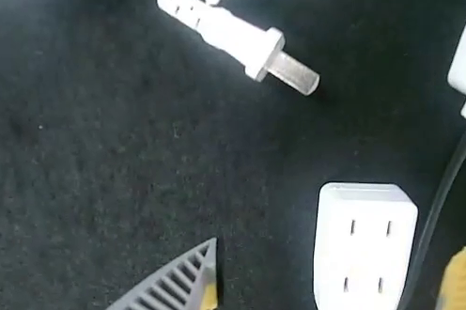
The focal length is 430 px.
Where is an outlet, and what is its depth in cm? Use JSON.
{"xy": [364, 251], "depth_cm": 14.3}
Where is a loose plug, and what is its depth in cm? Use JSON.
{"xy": [236, 40], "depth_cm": 12.1}
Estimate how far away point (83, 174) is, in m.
0.153
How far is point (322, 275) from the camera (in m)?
0.149
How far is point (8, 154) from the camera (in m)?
0.150
